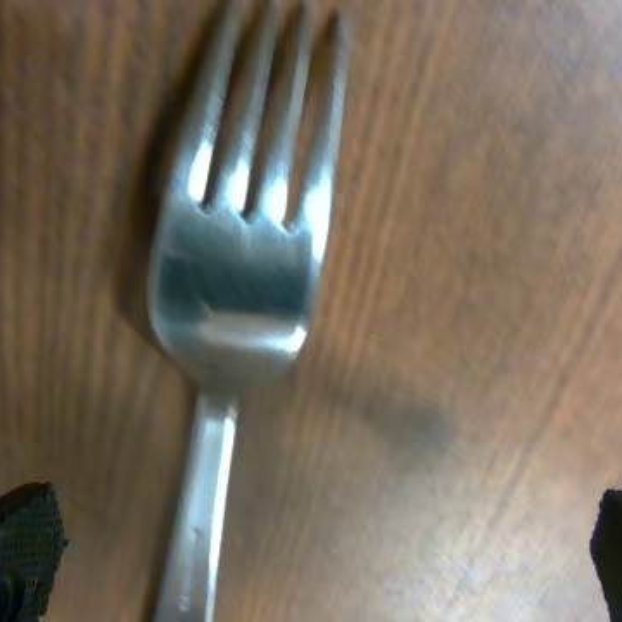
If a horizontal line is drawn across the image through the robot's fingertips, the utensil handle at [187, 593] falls below it.
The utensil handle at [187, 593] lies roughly 8.2cm from the fingertips.
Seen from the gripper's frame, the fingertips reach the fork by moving 1.4cm left, 4.0cm up and 1.6cm forward.
